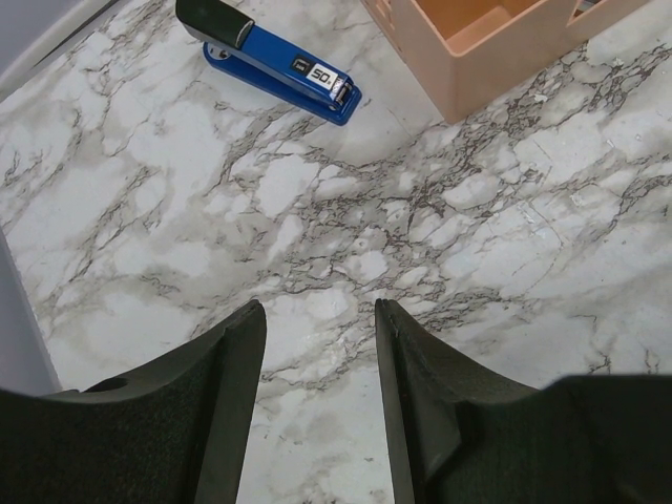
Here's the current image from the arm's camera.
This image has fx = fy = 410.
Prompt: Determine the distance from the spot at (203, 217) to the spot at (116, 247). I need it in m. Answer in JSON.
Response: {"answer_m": 0.089}

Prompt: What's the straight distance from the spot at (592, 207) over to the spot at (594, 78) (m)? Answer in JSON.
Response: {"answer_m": 0.093}

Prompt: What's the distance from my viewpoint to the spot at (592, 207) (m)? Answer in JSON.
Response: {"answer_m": 0.279}

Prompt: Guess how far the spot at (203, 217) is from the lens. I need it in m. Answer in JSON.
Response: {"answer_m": 0.347}

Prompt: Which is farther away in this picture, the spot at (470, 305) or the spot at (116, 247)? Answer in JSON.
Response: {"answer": "spot at (116, 247)"}

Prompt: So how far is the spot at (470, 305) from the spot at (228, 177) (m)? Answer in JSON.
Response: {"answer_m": 0.219}

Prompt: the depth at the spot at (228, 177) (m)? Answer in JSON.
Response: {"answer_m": 0.346}

